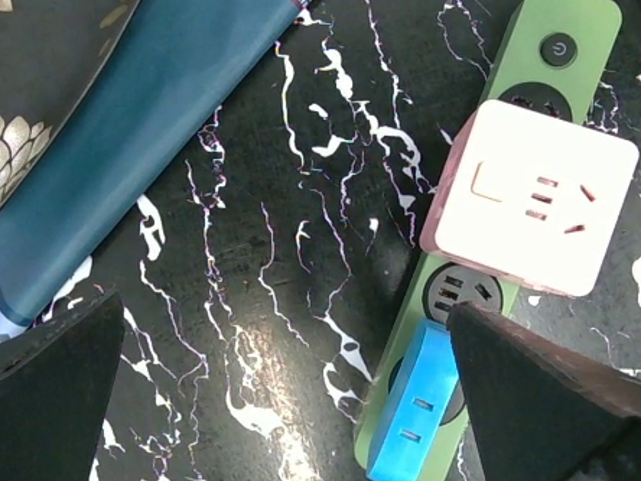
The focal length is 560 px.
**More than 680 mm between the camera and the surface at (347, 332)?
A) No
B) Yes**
A

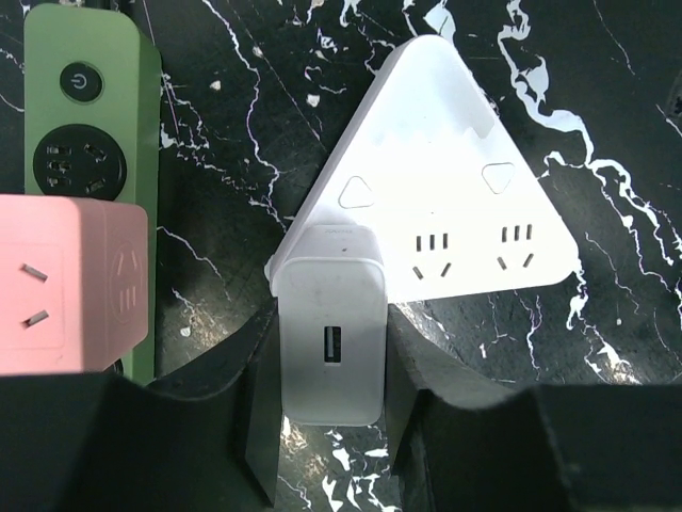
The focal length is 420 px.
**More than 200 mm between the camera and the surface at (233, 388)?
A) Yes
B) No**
B

